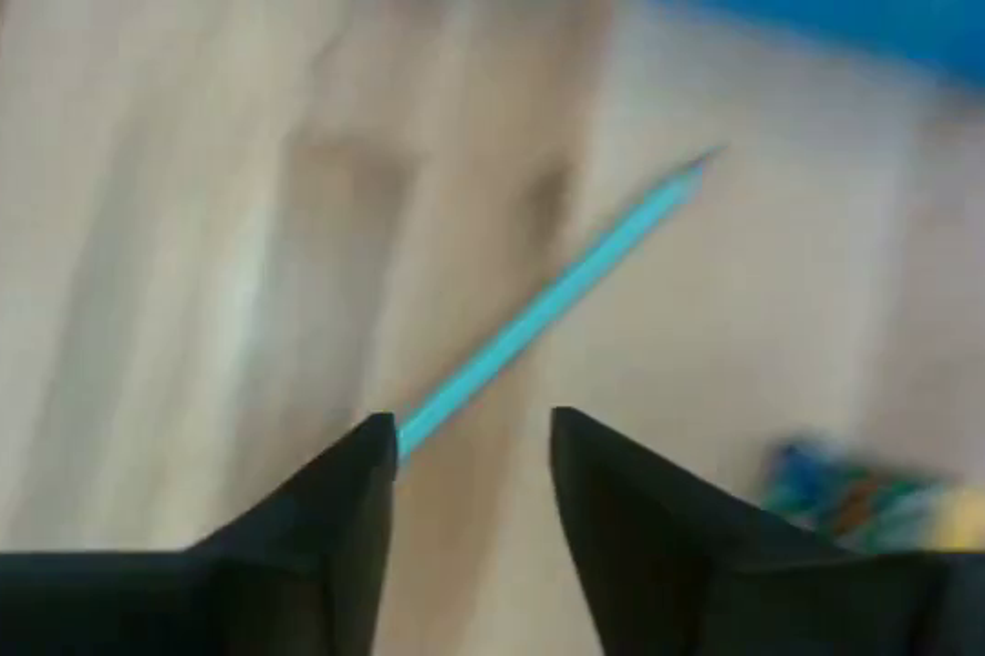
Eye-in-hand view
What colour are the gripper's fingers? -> The gripper's fingers are black.
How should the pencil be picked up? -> Grip it gently across the middle of its shaft, keeping clear of the pointed tip.
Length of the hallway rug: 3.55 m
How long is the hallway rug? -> The hallway rug is 3.55 m long.
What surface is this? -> It is a light wooden surface with visible grain.
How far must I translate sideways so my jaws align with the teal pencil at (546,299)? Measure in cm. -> 2.5 cm right
